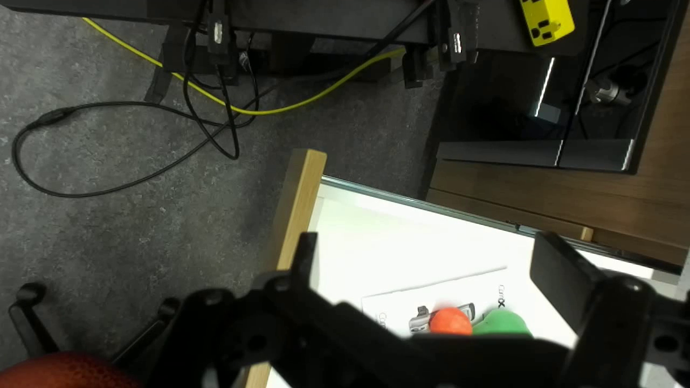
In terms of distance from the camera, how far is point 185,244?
1.143m

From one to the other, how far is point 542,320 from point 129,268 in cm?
105.4

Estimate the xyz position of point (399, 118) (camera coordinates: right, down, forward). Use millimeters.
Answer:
(164, -234, 1219)

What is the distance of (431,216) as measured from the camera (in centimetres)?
41.0

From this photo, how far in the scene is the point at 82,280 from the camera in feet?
3.612

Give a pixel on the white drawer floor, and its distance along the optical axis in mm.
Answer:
[388, 232], 491 mm

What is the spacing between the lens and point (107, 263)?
3.635 ft

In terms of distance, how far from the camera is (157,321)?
3.521 ft

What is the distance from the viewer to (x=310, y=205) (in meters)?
0.359

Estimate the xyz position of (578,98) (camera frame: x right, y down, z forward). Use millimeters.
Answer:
(361, -149, 615)

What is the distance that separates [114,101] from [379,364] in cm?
119.8

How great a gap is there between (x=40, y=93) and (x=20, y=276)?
0.495 meters

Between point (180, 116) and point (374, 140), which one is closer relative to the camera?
point (180, 116)

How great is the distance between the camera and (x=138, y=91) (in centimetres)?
106.8

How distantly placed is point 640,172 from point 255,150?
90.8 centimetres

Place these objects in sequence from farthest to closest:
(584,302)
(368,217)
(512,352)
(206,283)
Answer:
(206,283), (368,217), (584,302), (512,352)

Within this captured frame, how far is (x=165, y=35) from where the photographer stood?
1052 millimetres

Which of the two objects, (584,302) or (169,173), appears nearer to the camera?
(584,302)
